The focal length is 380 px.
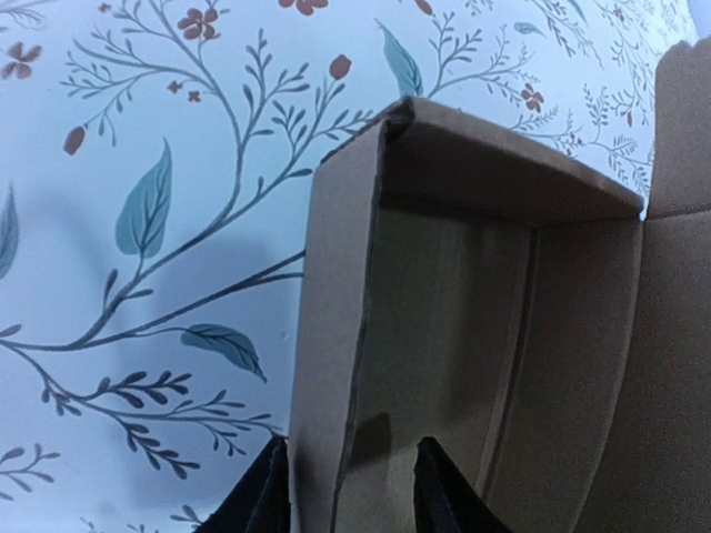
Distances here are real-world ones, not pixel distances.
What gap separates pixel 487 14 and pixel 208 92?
4.82 inches

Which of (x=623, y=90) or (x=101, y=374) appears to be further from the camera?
(x=623, y=90)

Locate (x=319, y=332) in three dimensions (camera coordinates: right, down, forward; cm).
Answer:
(-0.8, 1.7, 8.8)

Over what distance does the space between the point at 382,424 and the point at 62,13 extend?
0.168m

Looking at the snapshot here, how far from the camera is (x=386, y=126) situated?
0.067m

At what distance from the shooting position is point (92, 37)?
8.0 centimetres

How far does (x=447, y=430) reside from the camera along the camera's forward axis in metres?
0.127

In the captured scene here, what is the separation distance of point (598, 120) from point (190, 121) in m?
0.195

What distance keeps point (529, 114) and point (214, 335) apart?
148 mm

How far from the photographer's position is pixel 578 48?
16.1 centimetres

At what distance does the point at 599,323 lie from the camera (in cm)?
11.0

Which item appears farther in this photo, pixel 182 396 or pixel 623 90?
pixel 623 90

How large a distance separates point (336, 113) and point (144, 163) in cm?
5.8

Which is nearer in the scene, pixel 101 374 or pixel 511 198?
pixel 101 374

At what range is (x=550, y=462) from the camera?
118 millimetres

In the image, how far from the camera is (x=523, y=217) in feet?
0.419

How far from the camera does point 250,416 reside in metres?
0.103

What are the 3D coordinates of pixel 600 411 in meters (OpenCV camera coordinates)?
(0.085, 0.052, 0.104)

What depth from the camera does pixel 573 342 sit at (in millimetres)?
119

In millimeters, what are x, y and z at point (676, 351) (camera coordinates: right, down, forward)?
(95, 27, 81)

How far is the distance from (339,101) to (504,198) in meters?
0.059
